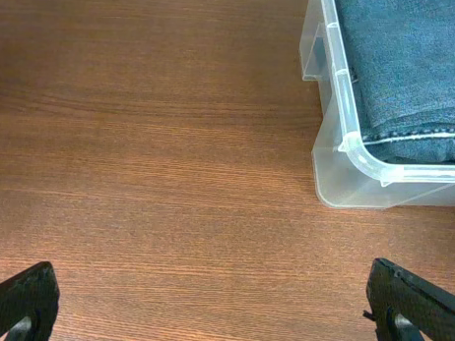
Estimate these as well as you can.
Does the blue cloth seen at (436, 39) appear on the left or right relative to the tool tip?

Right

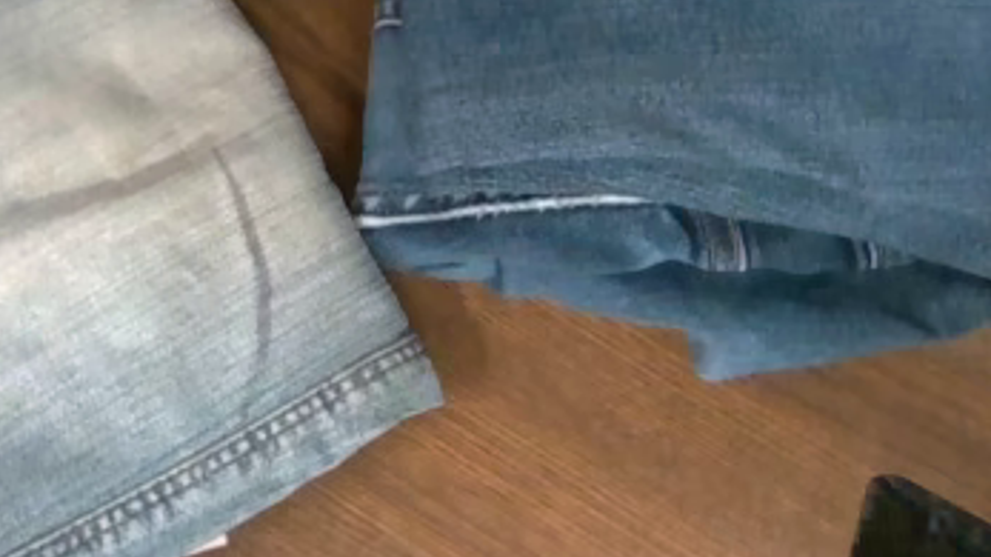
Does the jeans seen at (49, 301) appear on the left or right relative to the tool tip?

Left

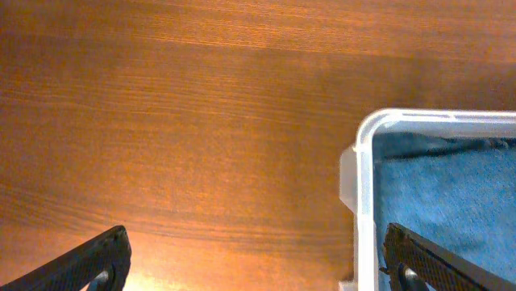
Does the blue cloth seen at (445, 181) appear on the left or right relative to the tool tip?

Right

